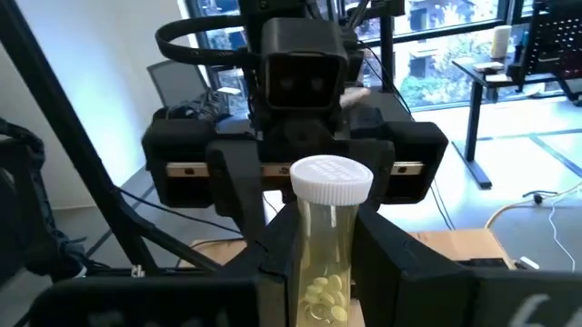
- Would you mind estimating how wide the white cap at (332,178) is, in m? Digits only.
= 0.025
